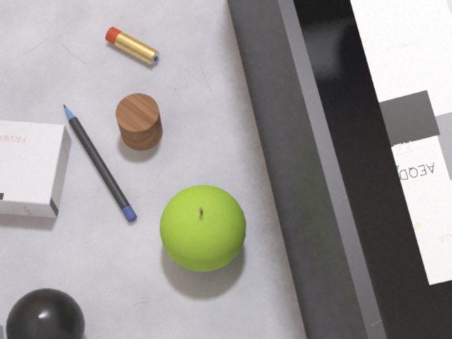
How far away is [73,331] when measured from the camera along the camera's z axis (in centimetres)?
55.4

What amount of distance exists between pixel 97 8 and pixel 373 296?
444 millimetres

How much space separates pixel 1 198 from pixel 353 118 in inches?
11.81

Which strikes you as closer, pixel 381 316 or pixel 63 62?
pixel 381 316

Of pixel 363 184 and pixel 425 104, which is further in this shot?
pixel 363 184

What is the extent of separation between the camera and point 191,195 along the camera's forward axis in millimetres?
580

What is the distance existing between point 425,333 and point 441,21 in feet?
0.795

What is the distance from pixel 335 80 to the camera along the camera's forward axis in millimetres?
683

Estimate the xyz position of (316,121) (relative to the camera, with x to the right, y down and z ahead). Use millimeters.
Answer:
(49, -26, 422)

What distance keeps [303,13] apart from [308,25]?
14mm

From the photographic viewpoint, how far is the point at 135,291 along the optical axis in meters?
0.610

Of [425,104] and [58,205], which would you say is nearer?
[425,104]

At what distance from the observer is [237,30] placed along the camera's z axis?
683 millimetres

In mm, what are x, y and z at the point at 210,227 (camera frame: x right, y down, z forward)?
(-12, 43, 567)

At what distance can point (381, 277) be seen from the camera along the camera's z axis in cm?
61.0

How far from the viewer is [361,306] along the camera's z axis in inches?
14.96

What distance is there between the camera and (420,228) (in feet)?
1.522
